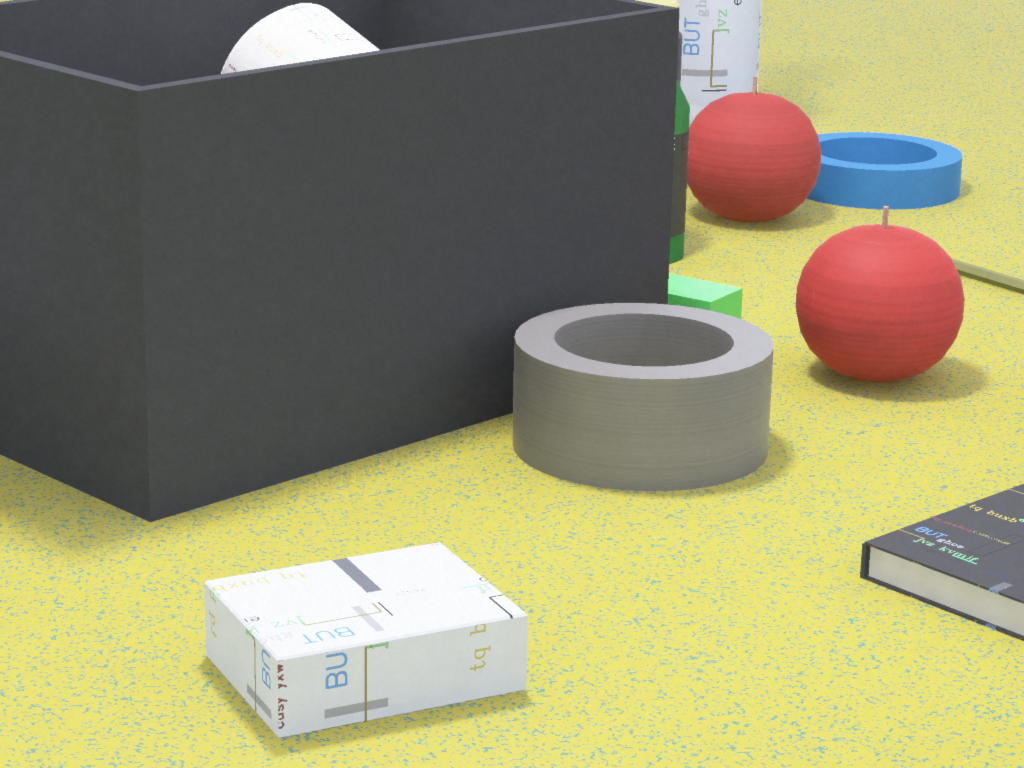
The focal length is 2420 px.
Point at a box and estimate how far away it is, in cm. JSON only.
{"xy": [364, 638], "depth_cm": 77.4}
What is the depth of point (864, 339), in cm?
109.3
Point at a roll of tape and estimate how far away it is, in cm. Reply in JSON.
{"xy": [881, 184], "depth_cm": 144.2}
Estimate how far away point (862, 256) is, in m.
1.095
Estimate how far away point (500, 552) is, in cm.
92.0
